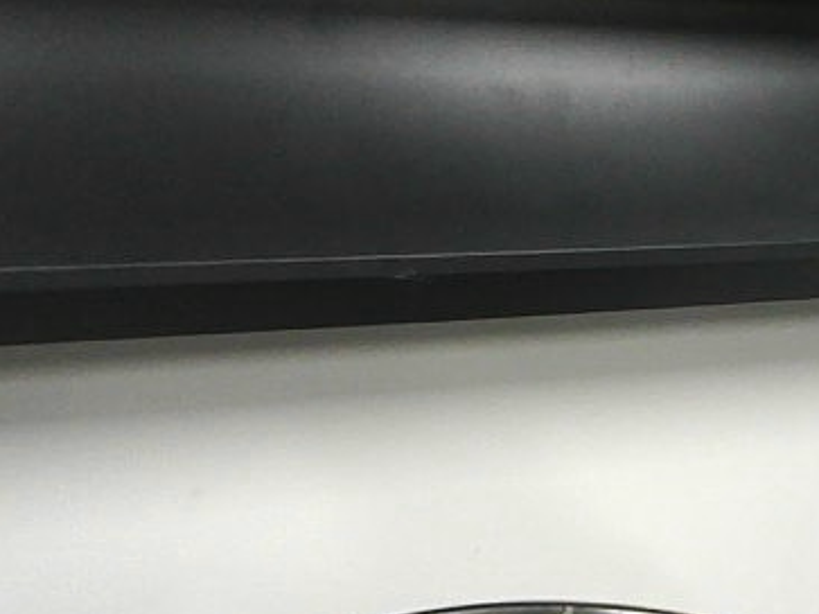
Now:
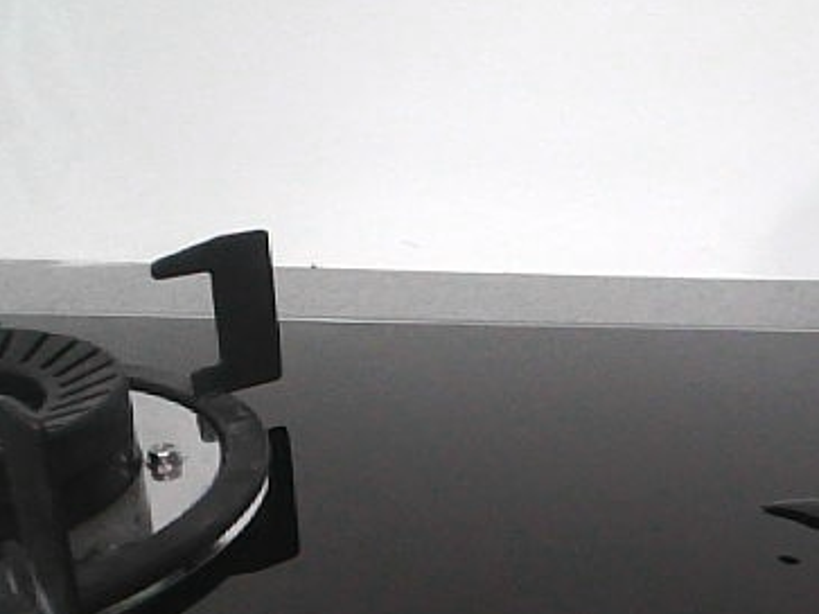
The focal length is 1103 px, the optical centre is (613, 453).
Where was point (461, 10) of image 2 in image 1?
out of view
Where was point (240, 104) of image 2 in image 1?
out of view
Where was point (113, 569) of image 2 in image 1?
out of view
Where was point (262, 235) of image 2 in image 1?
out of view
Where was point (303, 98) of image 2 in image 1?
out of view
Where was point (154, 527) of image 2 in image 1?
out of view
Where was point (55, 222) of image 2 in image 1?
out of view
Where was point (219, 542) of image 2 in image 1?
out of view
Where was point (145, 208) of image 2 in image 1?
out of view
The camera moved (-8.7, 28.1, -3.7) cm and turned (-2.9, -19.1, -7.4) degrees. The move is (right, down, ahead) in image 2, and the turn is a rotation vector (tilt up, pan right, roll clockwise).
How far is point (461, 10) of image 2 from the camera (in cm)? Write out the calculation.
Same point in image 1: out of view, so can't triangulate
Depth ≈ 49.9 cm
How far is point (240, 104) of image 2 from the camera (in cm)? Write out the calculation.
Same point in image 1: out of view, so can't triangulate
Depth ≈ 51.1 cm
